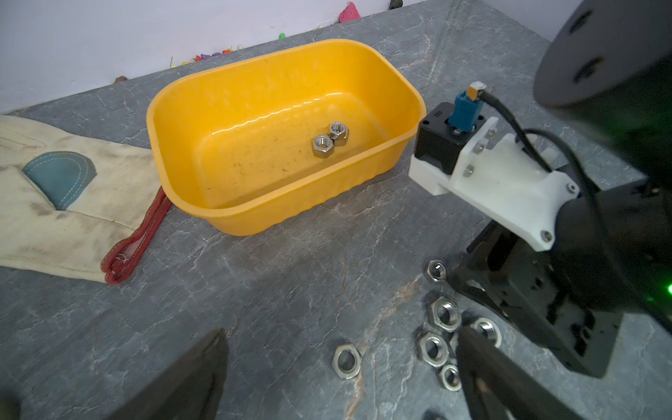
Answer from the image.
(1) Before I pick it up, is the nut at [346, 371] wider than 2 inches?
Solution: No.
